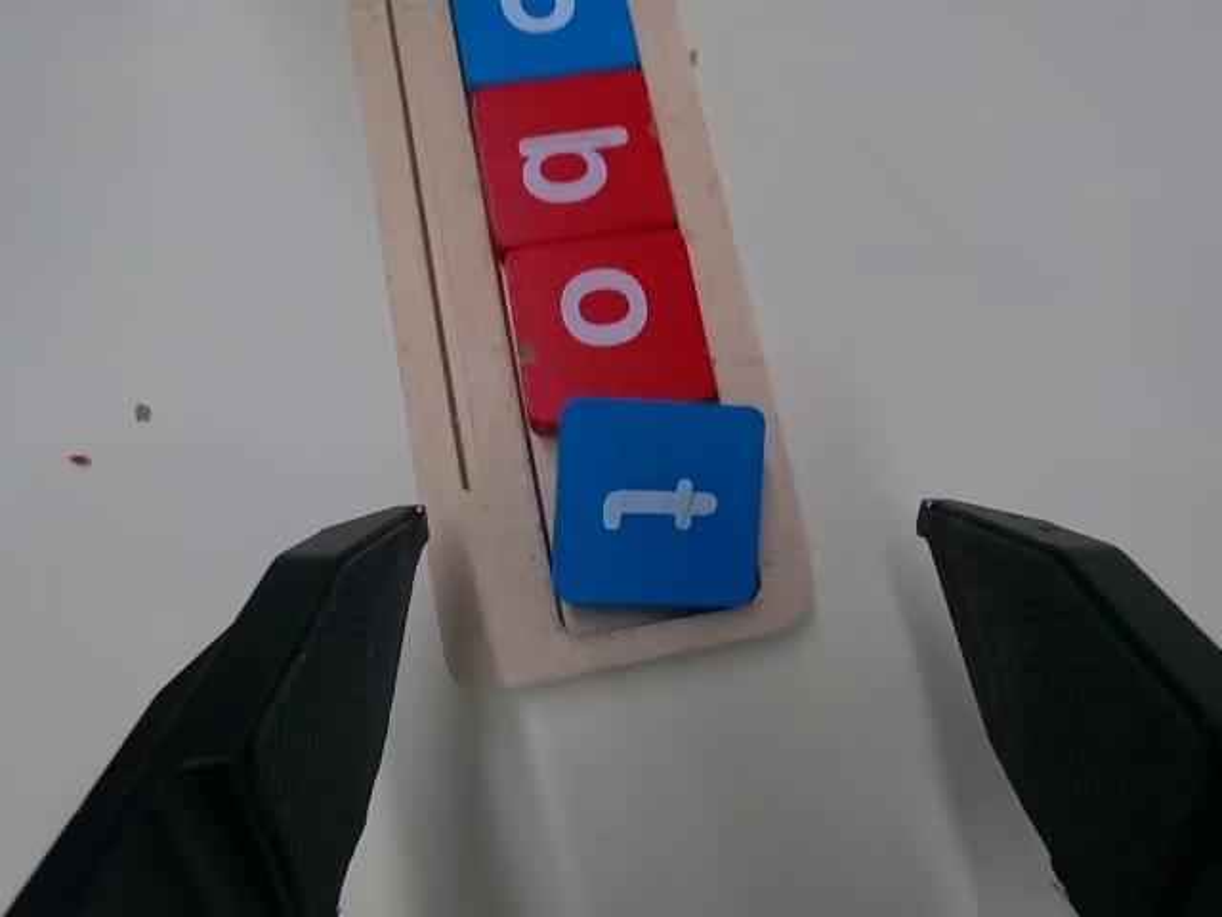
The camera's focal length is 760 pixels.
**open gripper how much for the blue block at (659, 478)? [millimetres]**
29

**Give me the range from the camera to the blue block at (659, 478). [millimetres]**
111

